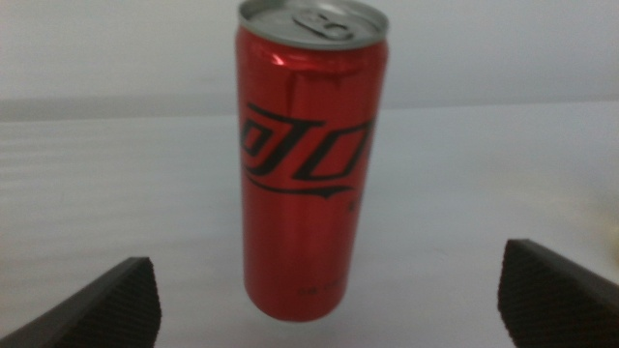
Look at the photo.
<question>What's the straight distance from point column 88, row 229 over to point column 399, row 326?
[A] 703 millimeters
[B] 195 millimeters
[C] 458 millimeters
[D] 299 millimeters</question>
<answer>[B] 195 millimeters</answer>
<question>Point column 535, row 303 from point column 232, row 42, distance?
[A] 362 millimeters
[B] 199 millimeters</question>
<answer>[A] 362 millimeters</answer>
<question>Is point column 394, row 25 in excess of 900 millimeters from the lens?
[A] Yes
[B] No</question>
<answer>[B] No</answer>
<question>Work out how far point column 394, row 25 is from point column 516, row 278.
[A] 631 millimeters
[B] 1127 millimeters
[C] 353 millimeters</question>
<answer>[C] 353 millimeters</answer>
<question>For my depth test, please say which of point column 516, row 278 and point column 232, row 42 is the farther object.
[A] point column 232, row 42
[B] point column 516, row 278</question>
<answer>[A] point column 232, row 42</answer>
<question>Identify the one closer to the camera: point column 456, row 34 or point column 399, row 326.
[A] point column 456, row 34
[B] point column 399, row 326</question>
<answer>[B] point column 399, row 326</answer>
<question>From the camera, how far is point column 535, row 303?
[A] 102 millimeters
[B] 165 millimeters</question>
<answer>[A] 102 millimeters</answer>
